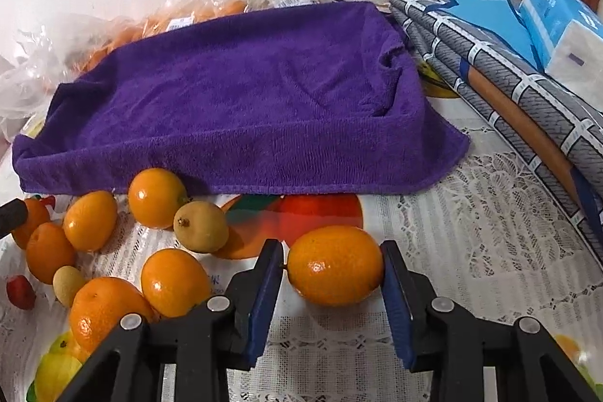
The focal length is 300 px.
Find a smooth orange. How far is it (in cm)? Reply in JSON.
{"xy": [334, 263], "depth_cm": 10.1}
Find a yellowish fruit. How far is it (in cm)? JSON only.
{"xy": [199, 222], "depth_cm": 12.6}
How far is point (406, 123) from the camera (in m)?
0.139
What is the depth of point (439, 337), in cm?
6.8
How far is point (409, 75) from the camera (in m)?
0.166
